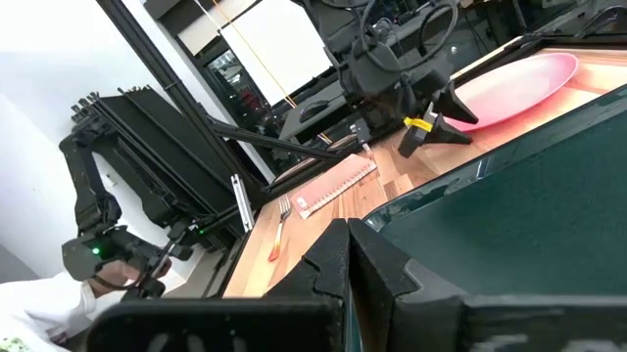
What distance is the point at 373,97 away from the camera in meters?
0.440

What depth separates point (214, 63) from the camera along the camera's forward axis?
3380mm

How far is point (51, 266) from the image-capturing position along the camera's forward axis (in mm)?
2014

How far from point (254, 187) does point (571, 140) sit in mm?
659

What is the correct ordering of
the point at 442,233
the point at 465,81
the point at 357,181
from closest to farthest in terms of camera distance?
the point at 442,233 < the point at 357,181 < the point at 465,81

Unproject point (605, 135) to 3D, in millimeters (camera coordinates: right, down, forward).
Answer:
(315, -45, 347)

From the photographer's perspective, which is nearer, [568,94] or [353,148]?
[568,94]

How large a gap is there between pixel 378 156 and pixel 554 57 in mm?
367

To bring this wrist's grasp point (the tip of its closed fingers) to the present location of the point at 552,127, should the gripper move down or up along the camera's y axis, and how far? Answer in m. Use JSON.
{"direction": "up", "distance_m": 0.078}

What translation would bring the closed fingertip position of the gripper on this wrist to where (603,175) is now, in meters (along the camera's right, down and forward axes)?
(0.265, -0.019, 0.196)

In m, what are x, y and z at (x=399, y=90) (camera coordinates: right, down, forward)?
(0.116, -0.127, 0.468)

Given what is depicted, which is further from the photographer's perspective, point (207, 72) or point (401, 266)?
point (207, 72)

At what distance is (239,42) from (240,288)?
3.327 m

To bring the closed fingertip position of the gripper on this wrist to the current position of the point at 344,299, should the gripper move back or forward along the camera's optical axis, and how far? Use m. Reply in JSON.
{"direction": "back", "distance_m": 0.050}

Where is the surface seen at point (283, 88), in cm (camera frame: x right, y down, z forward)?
(-41.5, -99.1, 357.6)

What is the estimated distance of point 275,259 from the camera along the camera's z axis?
1.791ft

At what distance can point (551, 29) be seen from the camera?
64.7 cm

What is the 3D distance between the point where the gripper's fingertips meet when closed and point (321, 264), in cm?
4.0

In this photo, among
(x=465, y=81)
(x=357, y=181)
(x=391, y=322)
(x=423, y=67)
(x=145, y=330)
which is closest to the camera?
(x=145, y=330)

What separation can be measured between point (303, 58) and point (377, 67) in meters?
3.275

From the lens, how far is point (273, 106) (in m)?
3.627

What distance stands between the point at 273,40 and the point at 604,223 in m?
3.525

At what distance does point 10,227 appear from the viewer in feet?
6.238

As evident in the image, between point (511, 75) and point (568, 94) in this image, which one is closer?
point (568, 94)

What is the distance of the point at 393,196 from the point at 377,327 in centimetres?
44.5

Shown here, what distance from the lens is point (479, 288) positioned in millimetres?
278

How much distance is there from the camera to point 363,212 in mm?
511
